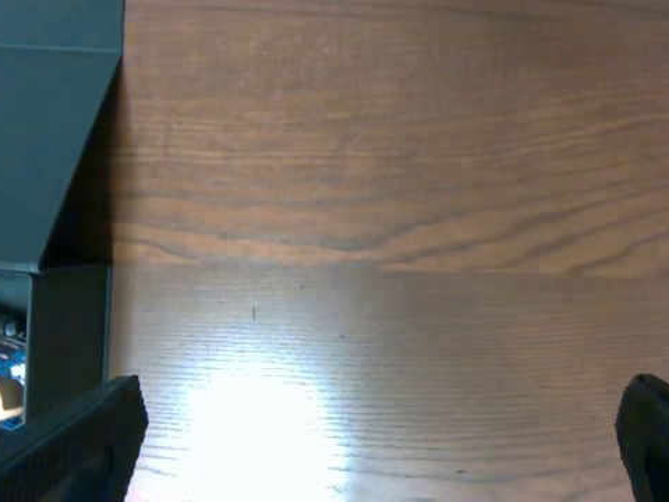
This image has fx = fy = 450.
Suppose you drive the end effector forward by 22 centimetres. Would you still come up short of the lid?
yes
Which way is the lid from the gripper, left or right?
left
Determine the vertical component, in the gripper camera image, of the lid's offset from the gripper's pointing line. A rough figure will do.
up by 6 centimetres
